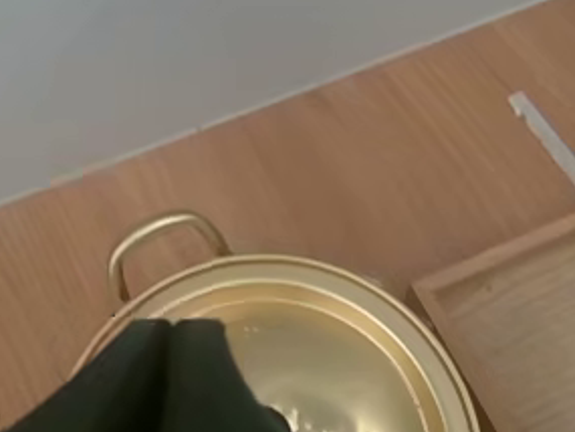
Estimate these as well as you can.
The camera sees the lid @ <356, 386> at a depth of 32.9 centimetres.
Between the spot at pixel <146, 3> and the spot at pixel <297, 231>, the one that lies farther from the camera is the spot at pixel <297, 231>.
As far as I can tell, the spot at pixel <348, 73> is 49.6 centimetres from the camera.
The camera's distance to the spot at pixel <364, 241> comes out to 44.2 centimetres.
